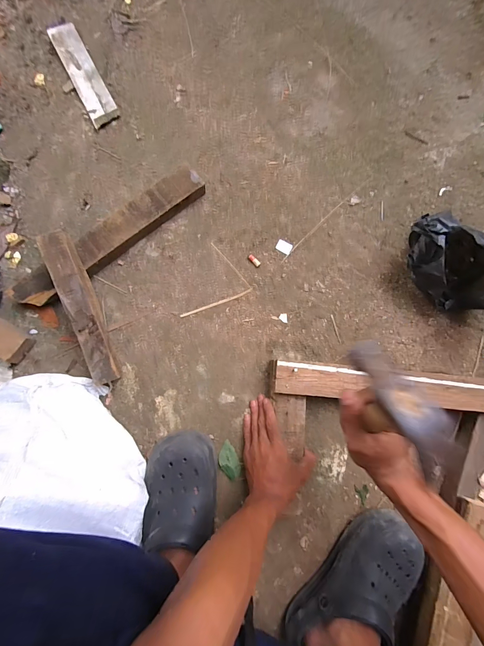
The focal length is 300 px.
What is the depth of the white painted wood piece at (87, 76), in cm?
61.6
